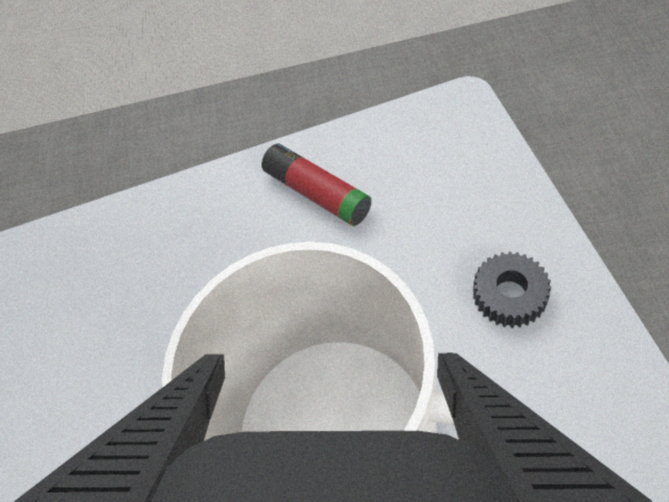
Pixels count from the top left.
**Give me the range from the camera to the gear seen at 516,274.
(A) 142.0 cm (B) 309.5 cm (C) 65.2 cm (D) 29.9 cm**
(D) 29.9 cm

**Given 39 cm, is the mug seen at 312,344 nearer the camera than that?
(A) No (B) Yes**
(B) Yes

**distance camera the battery seen at 317,184
(A) 33.3 cm (B) 22.5 cm**
(A) 33.3 cm

**How far back from the lens is the surface at 450,1?
(A) 150.0 cm (B) 71.6 cm**
(A) 150.0 cm

